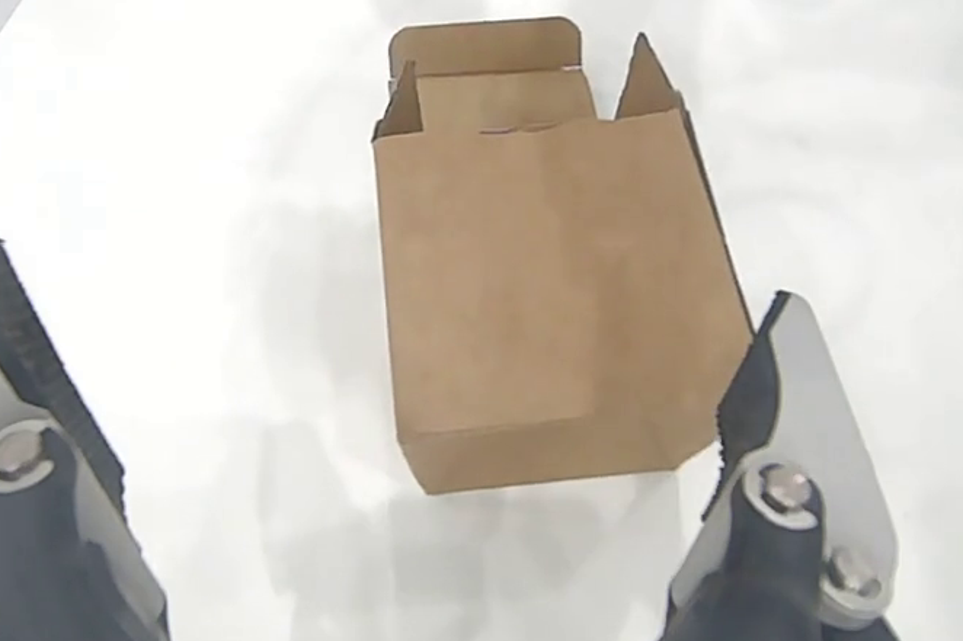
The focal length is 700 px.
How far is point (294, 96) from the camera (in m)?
0.29
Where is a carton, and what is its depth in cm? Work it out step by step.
Location: (543, 272)
Opposite edges: (383, 263), (724, 236)
Apparent size = √((724 − 383)² + (263 − 236)²) = 342 px
True size ≈ 8.2 cm
Distance = focal length × true size / apparent size = 700 × 8.2 / 342 = 16.8 cm
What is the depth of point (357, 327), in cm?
24.7
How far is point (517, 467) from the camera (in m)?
0.19
